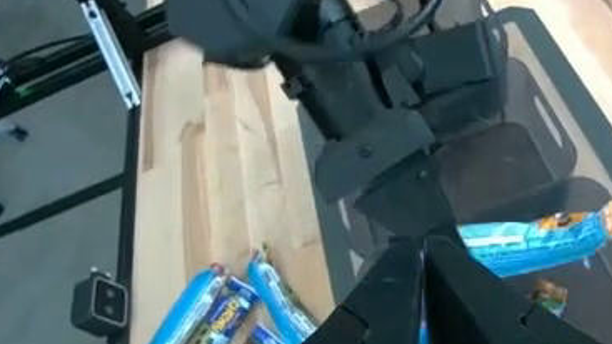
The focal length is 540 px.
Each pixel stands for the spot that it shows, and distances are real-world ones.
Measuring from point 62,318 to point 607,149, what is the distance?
1.736 metres

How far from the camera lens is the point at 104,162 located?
2132 mm

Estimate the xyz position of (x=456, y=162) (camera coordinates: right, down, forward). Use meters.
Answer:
(0.147, -0.009, 0.519)

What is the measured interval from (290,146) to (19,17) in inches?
119.46

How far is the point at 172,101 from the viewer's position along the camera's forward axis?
76.2cm

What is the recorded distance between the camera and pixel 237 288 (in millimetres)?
533

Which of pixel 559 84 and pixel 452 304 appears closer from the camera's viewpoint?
pixel 452 304

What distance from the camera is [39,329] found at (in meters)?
1.797

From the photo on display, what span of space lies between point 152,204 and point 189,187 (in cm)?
4.9

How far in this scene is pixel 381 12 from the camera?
569 mm

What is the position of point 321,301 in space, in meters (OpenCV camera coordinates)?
(0.015, 0.119, 0.503)

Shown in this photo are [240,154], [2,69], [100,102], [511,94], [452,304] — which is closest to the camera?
[452,304]

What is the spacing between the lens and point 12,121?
2544mm

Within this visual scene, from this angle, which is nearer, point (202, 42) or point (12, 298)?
point (202, 42)

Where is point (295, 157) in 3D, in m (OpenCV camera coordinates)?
(-0.009, -0.016, 0.613)

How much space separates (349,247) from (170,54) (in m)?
0.457

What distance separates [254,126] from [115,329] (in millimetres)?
266

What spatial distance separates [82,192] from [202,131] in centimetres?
154.5

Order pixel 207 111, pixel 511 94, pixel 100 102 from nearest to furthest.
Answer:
pixel 511 94 < pixel 207 111 < pixel 100 102

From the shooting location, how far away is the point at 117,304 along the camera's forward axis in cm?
57.3

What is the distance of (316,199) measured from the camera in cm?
56.9

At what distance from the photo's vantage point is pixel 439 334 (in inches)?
3.47

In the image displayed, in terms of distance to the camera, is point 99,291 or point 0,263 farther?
point 0,263
